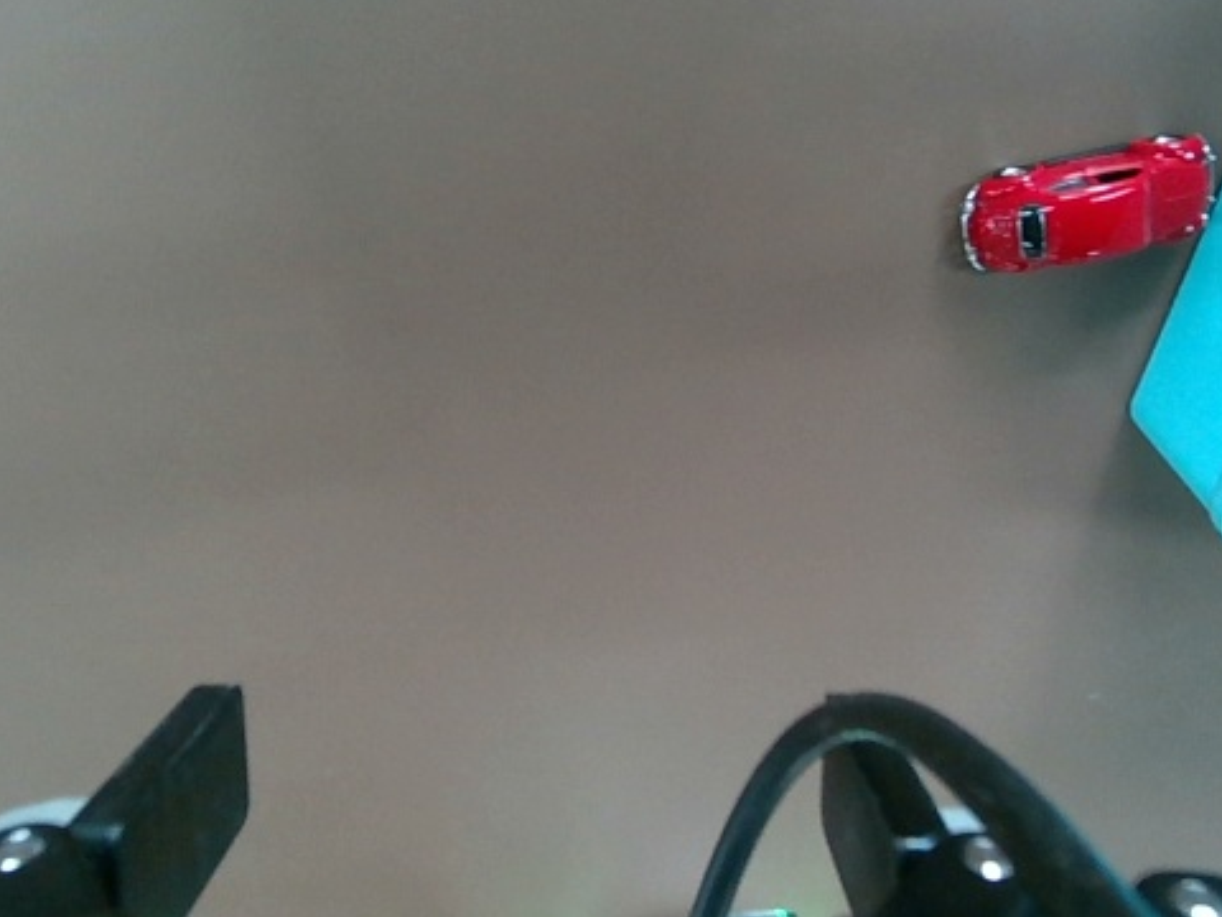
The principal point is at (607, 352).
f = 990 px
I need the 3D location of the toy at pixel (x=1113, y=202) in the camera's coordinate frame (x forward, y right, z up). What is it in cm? [38.8, 20.1, 6.0]
